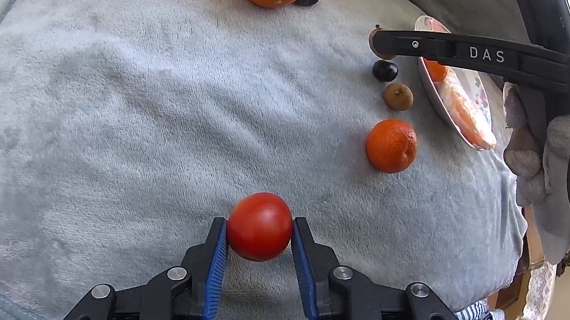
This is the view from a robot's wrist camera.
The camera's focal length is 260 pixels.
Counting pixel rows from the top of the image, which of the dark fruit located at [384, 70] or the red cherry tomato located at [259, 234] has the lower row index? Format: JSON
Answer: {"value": "the dark fruit"}
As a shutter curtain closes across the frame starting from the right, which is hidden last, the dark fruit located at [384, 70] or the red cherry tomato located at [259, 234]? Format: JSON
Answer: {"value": "the red cherry tomato"}
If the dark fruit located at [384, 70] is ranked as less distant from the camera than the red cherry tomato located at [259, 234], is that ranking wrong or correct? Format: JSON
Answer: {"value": "wrong"}
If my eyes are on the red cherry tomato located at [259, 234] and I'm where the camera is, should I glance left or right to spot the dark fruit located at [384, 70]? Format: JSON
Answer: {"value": "right"}
